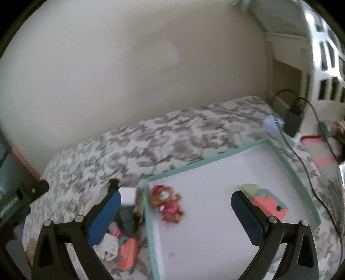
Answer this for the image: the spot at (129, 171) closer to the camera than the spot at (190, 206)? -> no
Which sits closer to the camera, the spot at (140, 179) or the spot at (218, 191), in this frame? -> the spot at (218, 191)
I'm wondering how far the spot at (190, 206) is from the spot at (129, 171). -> roughly 18.6 cm
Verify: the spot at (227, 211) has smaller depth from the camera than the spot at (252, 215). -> no
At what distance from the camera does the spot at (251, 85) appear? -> roughly 42.7 cm
